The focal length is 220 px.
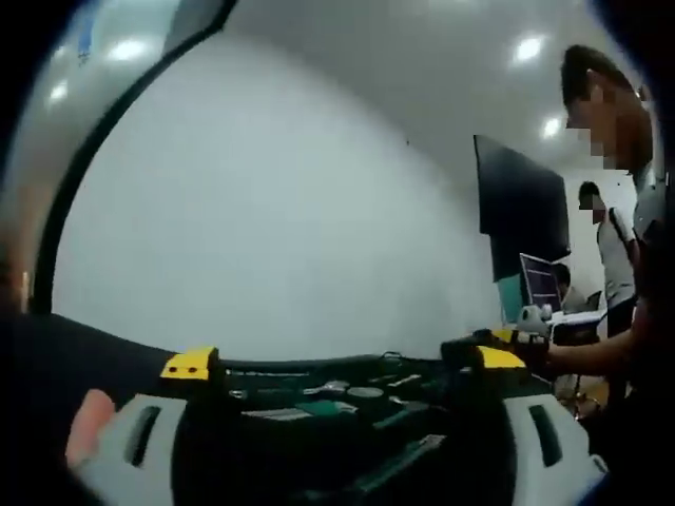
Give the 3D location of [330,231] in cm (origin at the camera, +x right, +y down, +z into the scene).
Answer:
(-4.6, -8.3, 87.8)

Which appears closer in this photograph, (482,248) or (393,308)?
(393,308)

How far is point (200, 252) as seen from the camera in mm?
547

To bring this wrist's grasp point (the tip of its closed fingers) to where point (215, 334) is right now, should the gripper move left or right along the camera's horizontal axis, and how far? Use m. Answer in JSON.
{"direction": "left", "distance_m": 0.353}

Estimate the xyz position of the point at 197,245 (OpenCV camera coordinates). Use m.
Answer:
(-0.414, -0.021, 0.544)

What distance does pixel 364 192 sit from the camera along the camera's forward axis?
3.500 ft

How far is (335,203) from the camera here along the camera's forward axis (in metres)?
0.929

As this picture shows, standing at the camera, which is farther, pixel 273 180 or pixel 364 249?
pixel 364 249

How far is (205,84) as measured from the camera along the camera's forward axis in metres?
0.596

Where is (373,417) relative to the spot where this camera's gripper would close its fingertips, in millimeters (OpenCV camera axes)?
(37, 129, 68)

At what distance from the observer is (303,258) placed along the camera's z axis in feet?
2.532

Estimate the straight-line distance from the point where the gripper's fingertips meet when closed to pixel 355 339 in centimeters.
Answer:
78.4

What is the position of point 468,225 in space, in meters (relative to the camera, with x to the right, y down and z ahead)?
(1.356, -0.295, 2.110)

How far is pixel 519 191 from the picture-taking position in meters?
0.592

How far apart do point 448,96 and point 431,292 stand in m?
1.488

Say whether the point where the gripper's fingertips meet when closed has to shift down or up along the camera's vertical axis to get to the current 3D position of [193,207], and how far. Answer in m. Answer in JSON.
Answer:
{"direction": "up", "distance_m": 0.186}

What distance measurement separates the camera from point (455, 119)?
1466 millimetres

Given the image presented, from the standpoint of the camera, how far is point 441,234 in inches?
61.99

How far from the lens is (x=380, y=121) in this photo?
1.382 m

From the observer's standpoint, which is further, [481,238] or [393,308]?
[481,238]

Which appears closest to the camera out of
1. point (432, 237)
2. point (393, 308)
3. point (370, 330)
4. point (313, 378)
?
point (313, 378)

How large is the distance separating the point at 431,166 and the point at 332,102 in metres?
1.119

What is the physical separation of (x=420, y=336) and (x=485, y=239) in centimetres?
205.5

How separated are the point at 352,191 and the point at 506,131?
1.755 meters

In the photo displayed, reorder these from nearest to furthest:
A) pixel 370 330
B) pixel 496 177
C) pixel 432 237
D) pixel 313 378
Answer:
pixel 313 378
pixel 496 177
pixel 370 330
pixel 432 237

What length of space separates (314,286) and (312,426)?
24.36 inches

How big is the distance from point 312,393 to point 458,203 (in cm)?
226.6
